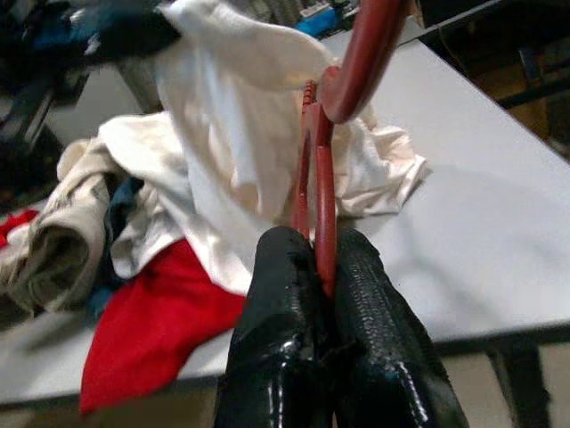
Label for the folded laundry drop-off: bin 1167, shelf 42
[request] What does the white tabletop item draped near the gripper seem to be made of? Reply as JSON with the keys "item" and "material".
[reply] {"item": "white draped item", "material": "fabric"}
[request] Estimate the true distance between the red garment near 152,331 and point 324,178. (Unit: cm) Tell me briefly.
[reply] It comes to 23.8 centimeters.
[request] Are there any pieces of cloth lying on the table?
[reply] Yes, several pieces of cloth are piled on the table.
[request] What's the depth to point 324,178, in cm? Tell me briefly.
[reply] Maybe 8.1 centimeters.
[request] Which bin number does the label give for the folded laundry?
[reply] Bin 1167
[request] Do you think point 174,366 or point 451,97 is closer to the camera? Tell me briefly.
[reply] It's point 174,366.
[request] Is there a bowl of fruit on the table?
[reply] No, there is no bowl of fruit on the table.
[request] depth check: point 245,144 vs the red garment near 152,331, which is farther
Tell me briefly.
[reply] I think the red garment near 152,331.
